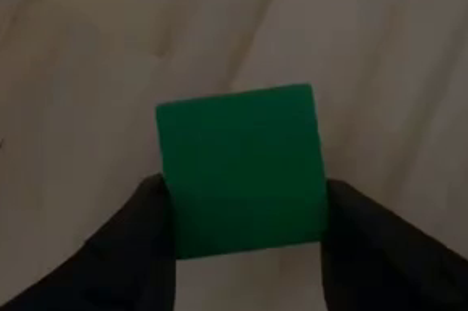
To grasp the small green cube near (239,139), the gripper must open about 30 millimeters.
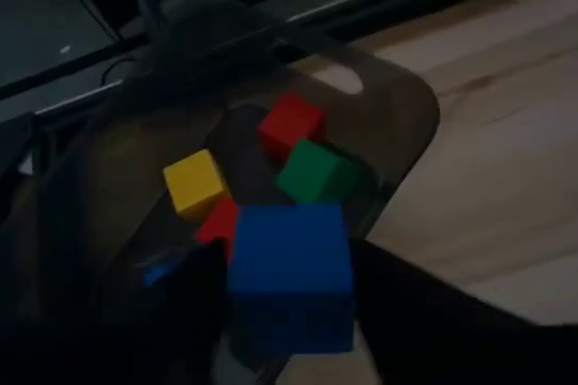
To grasp the small blue cube near (289,267), the gripper must open about 30 millimeters.
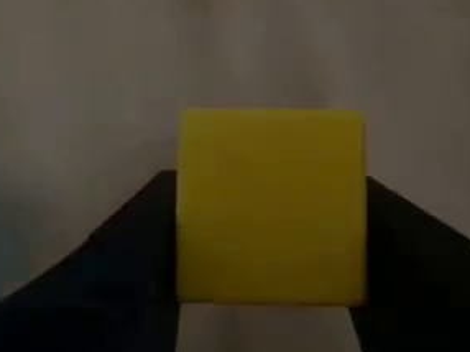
To grasp the yellow cube near (270,162), the gripper must open about 28 millimeters.
